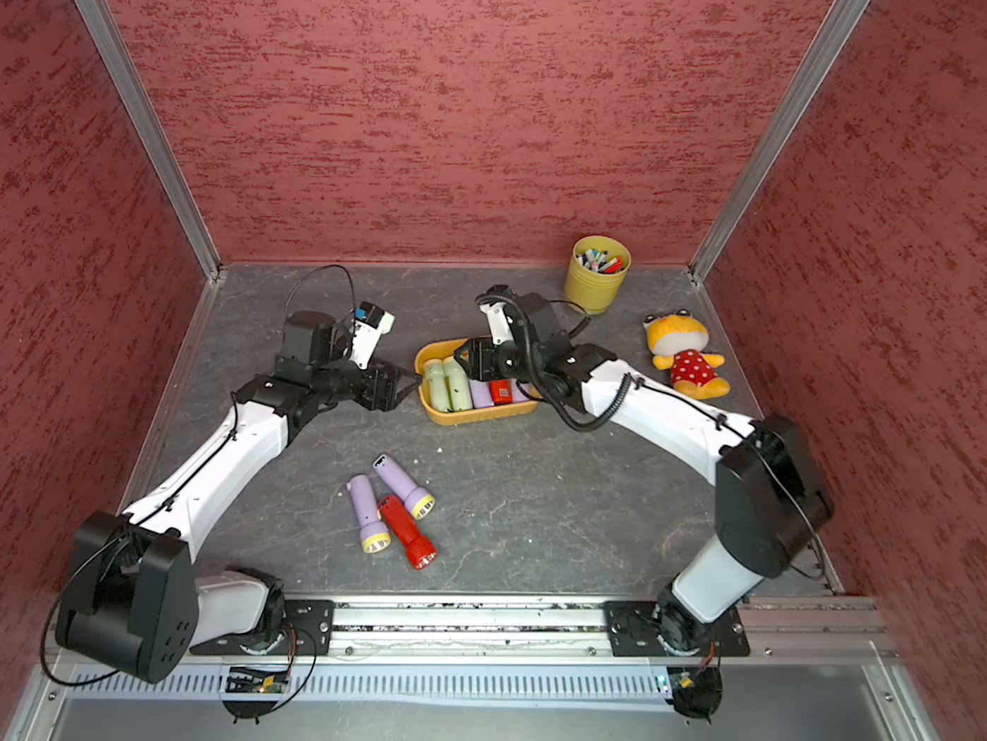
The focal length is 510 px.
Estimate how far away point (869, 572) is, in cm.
79.2
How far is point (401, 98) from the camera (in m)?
0.94
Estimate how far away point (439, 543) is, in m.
0.83
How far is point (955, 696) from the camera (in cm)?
66.2
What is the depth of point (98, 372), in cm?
85.4
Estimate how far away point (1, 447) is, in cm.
66.2
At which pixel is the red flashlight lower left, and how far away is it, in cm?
(421, 550), 80.1 cm
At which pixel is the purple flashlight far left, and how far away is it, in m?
(375, 535), 0.807 m
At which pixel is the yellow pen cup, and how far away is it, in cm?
(596, 276), 103.6 cm
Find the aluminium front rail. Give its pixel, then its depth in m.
(373, 632), 0.767 m
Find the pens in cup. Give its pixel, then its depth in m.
(599, 262), 1.102 m
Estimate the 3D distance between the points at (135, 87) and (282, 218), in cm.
36.3
